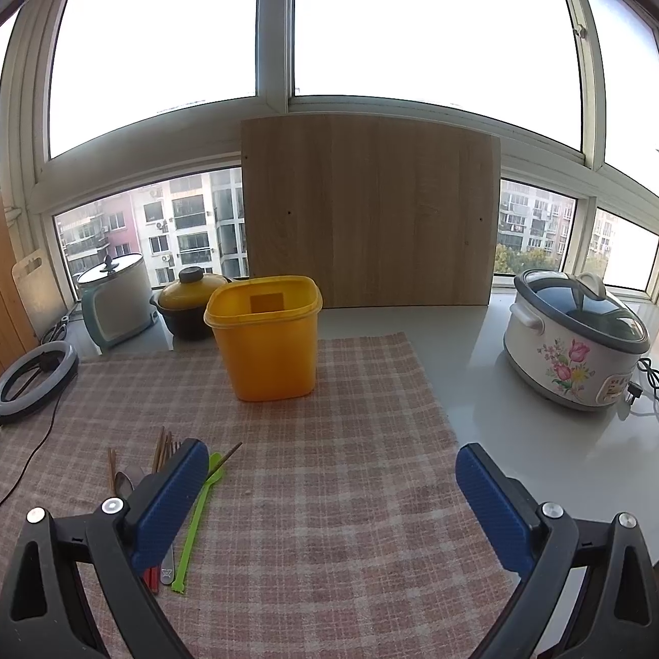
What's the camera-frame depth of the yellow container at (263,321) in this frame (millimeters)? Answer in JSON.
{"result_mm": 344}
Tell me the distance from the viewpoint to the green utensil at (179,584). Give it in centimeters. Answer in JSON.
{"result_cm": 21.2}
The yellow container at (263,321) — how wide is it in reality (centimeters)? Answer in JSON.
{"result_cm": 12.3}
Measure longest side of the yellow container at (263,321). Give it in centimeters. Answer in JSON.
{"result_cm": 17.5}
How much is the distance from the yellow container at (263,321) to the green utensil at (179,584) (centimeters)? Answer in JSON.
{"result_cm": 29.9}
